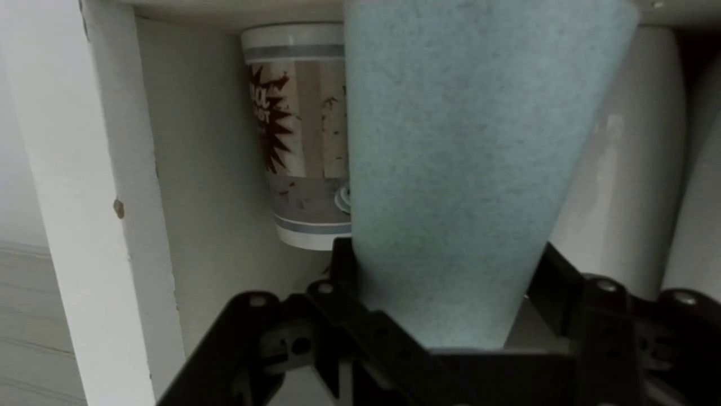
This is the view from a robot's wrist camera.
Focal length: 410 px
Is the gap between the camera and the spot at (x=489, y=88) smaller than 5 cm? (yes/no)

no

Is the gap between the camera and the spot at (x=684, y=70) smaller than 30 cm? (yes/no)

yes

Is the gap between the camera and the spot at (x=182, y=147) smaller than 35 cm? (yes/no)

yes

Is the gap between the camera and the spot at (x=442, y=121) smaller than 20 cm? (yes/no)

yes

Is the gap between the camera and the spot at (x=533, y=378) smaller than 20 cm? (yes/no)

yes

